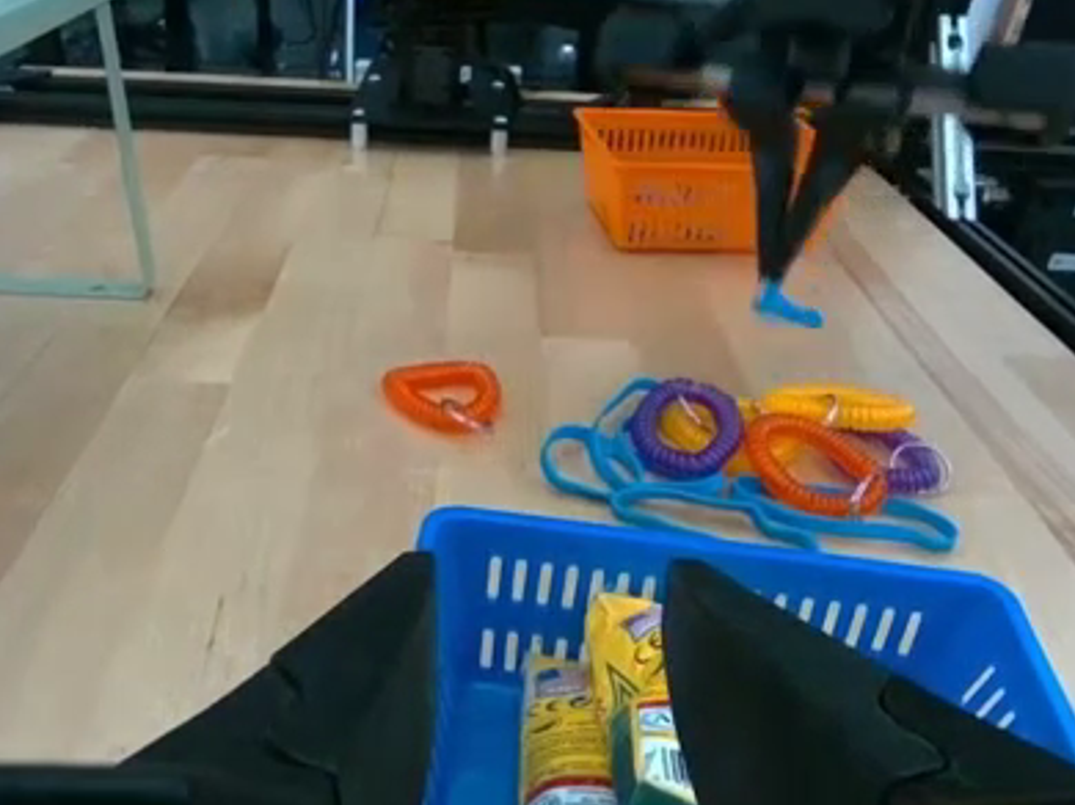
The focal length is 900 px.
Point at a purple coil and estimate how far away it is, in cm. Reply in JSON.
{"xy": [676, 464], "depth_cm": 34.9}
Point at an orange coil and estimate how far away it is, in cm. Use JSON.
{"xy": [773, 428], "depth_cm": 36.3}
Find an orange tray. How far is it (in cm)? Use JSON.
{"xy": [676, 166], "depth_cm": 50.4}
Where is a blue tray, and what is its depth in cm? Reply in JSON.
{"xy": [933, 621], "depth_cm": 24.7}
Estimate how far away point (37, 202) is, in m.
0.59
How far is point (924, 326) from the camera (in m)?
0.46
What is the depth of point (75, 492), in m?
0.34
